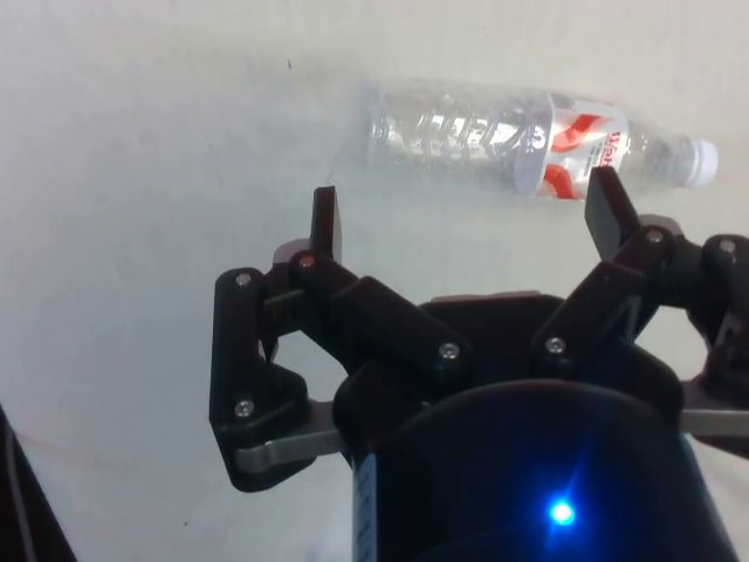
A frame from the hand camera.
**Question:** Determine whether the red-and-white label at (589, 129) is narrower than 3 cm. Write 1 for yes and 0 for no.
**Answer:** 0

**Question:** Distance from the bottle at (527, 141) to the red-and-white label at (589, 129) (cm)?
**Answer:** It comes to 3.8 cm.

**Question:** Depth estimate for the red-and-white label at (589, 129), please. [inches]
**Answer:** I'd estimate 17.2 in.

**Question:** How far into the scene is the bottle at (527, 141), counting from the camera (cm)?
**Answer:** I'd say 43.7 cm.

